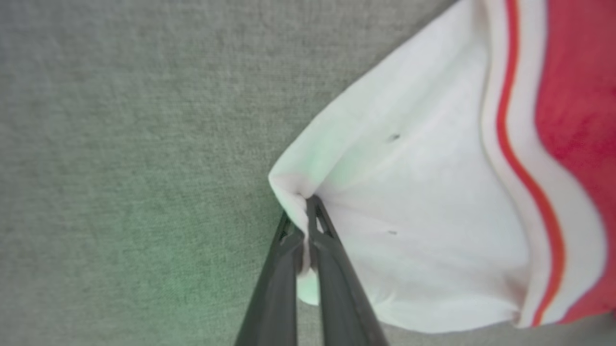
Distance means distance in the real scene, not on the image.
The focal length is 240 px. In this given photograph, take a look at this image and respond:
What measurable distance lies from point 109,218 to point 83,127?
2.9 cm

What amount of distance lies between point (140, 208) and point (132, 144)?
21 mm

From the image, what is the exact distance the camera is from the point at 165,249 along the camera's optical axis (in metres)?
0.078

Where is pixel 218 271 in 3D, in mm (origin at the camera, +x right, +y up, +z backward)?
(-32, -38, -84)

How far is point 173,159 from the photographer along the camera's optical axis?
0.067m

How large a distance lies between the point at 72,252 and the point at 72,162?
35mm

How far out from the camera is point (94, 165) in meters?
0.066

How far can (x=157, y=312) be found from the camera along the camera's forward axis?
0.295 ft

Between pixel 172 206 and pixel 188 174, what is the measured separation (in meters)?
0.012

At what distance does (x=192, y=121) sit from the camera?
0.065 metres

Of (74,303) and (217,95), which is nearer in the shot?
(217,95)

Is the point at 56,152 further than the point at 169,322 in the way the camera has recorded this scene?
No

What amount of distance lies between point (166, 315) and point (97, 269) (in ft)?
0.102

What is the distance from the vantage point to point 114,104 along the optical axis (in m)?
0.061

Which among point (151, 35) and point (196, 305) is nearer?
point (151, 35)

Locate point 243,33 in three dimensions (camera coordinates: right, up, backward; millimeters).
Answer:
(-16, 35, -61)

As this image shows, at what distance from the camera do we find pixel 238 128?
72mm

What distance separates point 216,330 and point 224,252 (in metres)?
0.042

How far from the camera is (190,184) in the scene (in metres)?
0.071

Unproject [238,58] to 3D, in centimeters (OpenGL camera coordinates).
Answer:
(-1.8, 2.9, -6.3)

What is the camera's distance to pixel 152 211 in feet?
0.239
